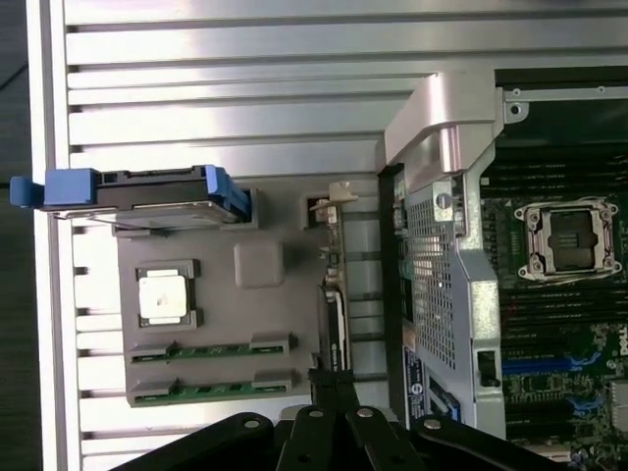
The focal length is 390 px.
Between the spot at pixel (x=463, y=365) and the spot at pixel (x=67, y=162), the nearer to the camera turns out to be the spot at pixel (x=463, y=365).
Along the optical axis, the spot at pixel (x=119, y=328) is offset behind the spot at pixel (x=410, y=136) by 119 millimeters.
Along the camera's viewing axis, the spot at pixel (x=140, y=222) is 290 millimeters out.
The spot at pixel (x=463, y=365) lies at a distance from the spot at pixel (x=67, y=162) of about 392 millimeters.
